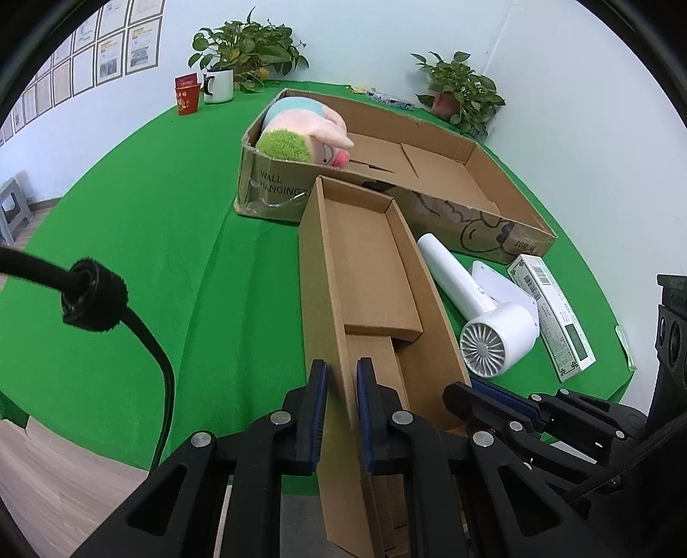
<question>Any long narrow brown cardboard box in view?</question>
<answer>Yes.</answer>
